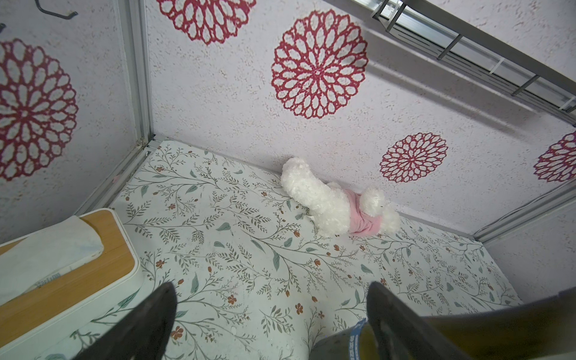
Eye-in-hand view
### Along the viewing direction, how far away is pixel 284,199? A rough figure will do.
Somewhere near 53 cm.

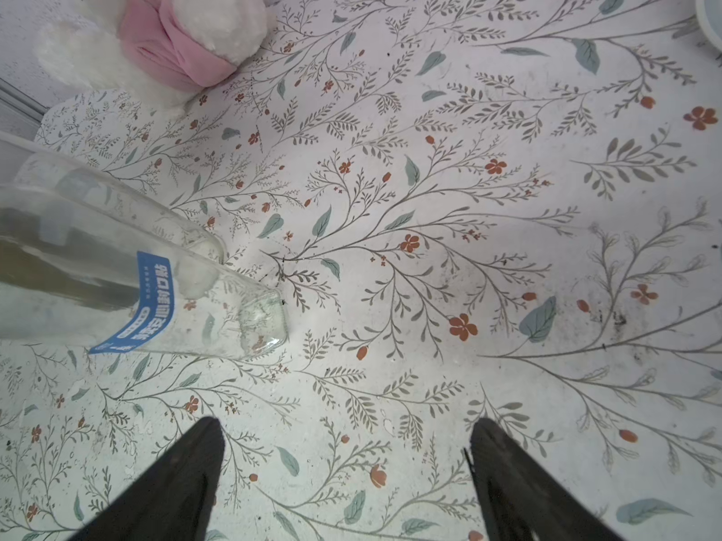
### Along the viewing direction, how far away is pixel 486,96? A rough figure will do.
Somewhere near 28 cm.

